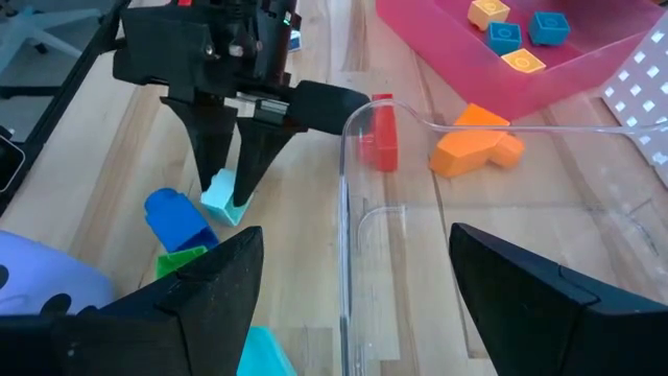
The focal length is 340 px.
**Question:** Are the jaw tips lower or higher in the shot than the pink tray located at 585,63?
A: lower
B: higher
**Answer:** A

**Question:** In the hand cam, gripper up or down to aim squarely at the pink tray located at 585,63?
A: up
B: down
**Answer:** A

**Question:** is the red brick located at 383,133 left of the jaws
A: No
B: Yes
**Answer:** A

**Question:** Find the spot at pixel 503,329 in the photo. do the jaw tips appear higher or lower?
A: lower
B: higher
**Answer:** B

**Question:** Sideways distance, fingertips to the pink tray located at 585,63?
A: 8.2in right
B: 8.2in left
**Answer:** A

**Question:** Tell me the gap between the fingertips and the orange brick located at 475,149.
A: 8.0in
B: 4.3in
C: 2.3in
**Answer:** A

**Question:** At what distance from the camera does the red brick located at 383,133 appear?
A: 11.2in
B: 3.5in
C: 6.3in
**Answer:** A

